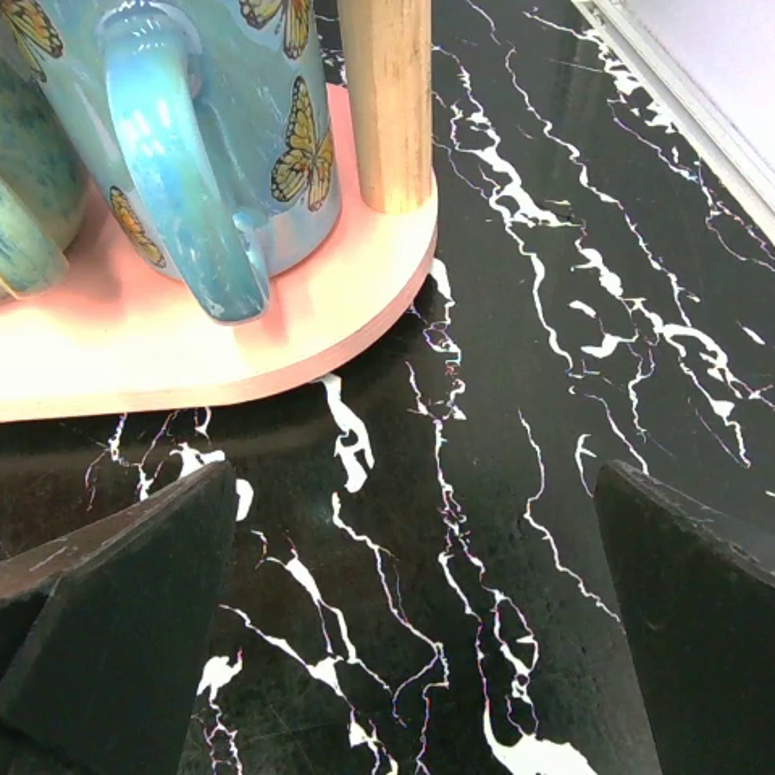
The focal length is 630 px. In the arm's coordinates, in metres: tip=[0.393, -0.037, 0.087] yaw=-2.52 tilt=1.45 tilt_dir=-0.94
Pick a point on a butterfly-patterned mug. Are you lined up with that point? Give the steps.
Butterfly-patterned mug: pixel (220, 131)
Going straight down, the gripper lands at: (422, 574)
Offset right in the image ≈ -0.052 m
Offset up in the image ≈ 0.091 m
Image right, in the arm's axes = (cos(yaw), sin(yaw)) = (cos(-2.52), sin(-2.52)) = (-0.813, -0.582)
Image up, in the arm's axes = (-sin(yaw), cos(yaw)) = (0.582, -0.813)
Move = offset right × image right + offset up × image up = -0.052 × (-0.813, -0.582) + 0.091 × (0.582, -0.813) = (0.095, -0.044) m
Goal = tip + move = (0.393, -0.037) + (0.095, -0.044) = (0.488, -0.081) m
Distance to move = √(0.095² + (-0.044)²) = 0.105 m
Lined up (within 0.02 m)? 0.105 ≥ 0.02, so no
